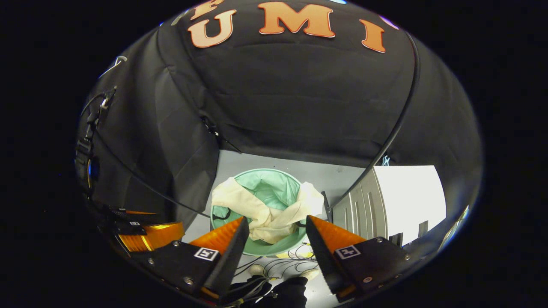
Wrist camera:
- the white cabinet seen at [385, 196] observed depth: 36 centimeters.
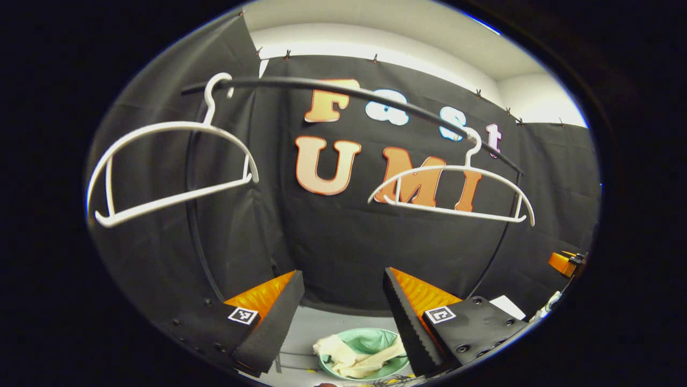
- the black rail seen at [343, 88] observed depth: 18 centimeters.
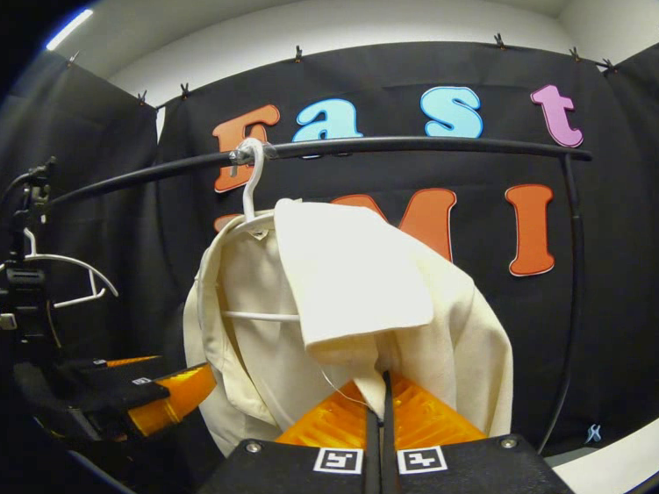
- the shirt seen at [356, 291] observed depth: 13 centimeters.
